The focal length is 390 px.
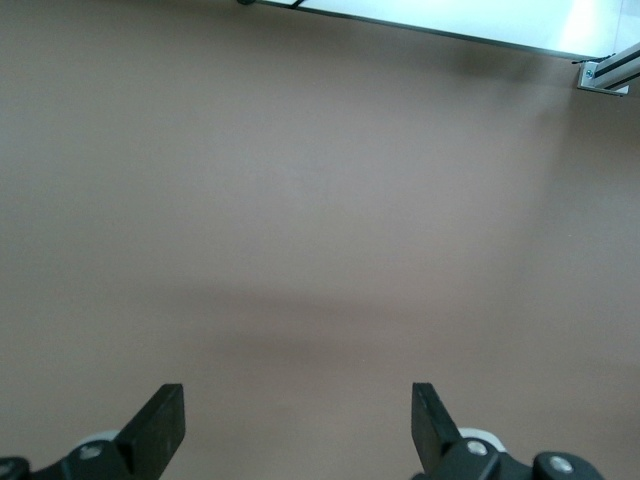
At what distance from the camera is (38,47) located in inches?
22.64

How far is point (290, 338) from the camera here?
2.033 ft

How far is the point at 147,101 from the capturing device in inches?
23.16

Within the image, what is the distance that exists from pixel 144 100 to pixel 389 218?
0.42 metres

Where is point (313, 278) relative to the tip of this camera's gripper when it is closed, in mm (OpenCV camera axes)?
(-5, -8, 453)

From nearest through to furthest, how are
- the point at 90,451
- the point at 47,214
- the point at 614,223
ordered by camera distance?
1. the point at 90,451
2. the point at 47,214
3. the point at 614,223

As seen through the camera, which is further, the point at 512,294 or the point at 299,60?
the point at 512,294

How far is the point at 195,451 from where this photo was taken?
2.033ft

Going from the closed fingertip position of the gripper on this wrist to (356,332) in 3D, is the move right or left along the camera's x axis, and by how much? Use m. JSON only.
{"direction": "right", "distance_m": 0.064}

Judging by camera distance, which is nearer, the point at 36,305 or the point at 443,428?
the point at 443,428

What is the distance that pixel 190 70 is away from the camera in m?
0.59

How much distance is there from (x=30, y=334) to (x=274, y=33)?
600 mm

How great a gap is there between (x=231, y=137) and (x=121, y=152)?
0.17 m

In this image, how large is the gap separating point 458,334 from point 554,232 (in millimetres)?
233

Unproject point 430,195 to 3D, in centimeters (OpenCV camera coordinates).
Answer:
(17.3, -7.9, 62.3)

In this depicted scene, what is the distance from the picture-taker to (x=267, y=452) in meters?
0.63

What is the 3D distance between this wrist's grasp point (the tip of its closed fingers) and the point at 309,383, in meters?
0.49

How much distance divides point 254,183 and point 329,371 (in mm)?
323

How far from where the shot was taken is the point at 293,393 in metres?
0.62

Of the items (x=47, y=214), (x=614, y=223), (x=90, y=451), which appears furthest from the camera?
(x=614, y=223)

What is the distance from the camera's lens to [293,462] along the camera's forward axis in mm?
631

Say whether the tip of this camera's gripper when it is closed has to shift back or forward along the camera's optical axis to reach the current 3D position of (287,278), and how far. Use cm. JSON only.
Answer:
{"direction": "forward", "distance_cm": 45.0}

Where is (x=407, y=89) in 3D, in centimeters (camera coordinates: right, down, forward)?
(13.4, -24.6, 61.2)

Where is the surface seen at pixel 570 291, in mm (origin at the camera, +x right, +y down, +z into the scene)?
(416, 79, 646)

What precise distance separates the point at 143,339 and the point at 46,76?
1.393 feet

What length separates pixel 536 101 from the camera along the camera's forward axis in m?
0.63

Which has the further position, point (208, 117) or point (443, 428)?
point (208, 117)
